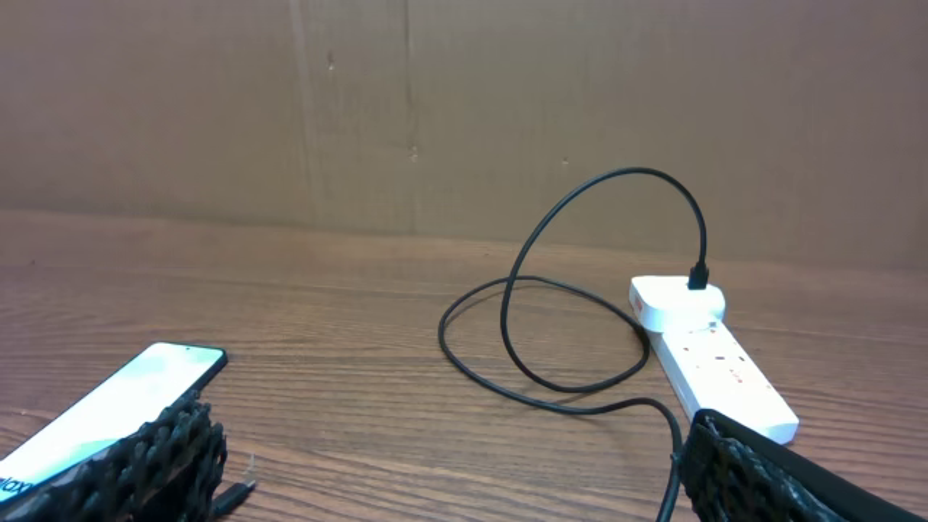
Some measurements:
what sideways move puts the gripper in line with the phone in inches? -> Left 9.3 inches.
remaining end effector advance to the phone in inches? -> 9.3 inches.
